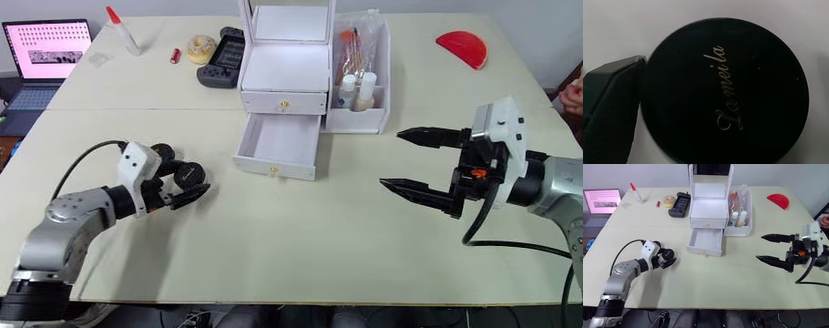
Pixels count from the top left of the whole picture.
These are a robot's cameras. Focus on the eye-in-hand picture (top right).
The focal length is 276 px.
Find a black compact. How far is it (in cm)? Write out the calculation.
Position in the image: (724, 99)
Edge pixels: (660, 43), (786, 151)
Apparent size = √((786 - 660)² + (151 - 43)²) = 166 px
Real size ≈ 5.3 cm
Distance from the camera = focal length × real size / apparent size = 276 × 5.3 / 166 = 8.8 cm
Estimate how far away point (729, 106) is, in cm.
8.7
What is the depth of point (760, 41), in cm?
9.9
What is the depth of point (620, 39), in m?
0.130
